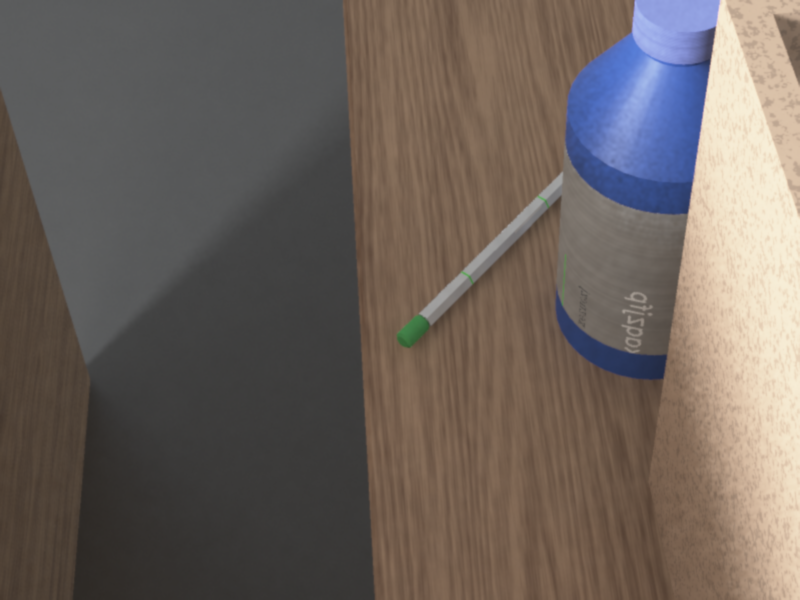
Comparing how far the bottle @ 632,186 and the pencil @ 479,265 are from the camera, the nearer is the bottle.
The camera sees the surface at 716,473 at a depth of 17.9 in.
The z-distance from the camera to the surface at 415,327 is 23.8 in.
Comparing the surface at 445,11 and the surface at 666,78, the smaller distance from the camera belongs to the surface at 666,78.
The depth of the surface at 683,448 is 19.6 in.
The camera is separated from the surface at 620,349 by 23.0 in.
Measured in 3D, the distance from the bottle @ 632,186 to the pencil @ 479,265 is 4.5 in.
The photo places the surface at 522,129 at a depth of 26.8 in.
